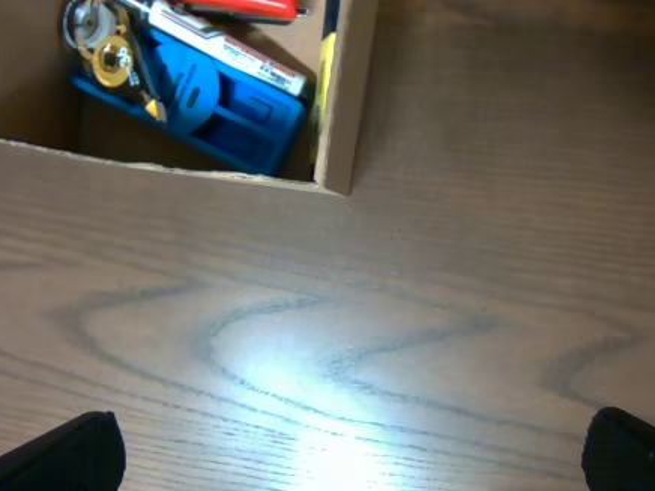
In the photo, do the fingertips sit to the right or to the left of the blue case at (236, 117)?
Right

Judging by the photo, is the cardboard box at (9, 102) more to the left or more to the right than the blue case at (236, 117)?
Left

